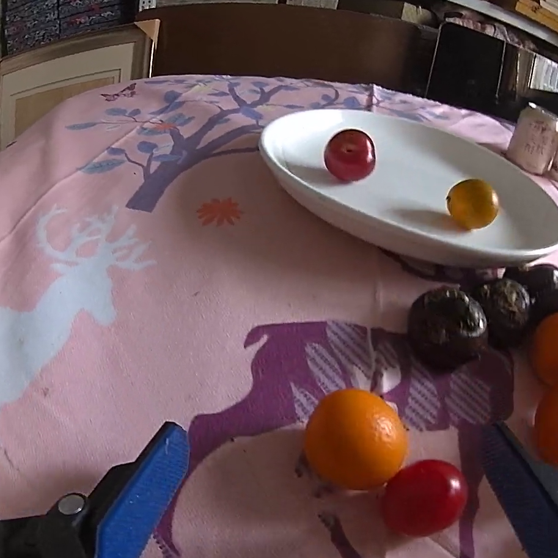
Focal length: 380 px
With the camera unmoved, the horizontal direction the red fruit located at (x=425, y=499) must move in to be centred is left.
Vertical direction in the photo, the large white plate located at (x=398, y=209) to the red fruit located at (x=425, y=499): down.
the on-screen vertical direction for getting the orange fruit located at (x=354, y=433) to the large white plate located at (x=398, y=209) is up
To be in the horizontal centre of the wrist-camera image, the large white plate located at (x=398, y=209) would need to be nudged to the left.
toward the orange fruit located at (x=354, y=433), the camera-relative depth direction for the large white plate located at (x=398, y=209): closer
the red fruit located at (x=425, y=499) is the destination; in depth from the camera, the large white plate located at (x=398, y=209) goes closer
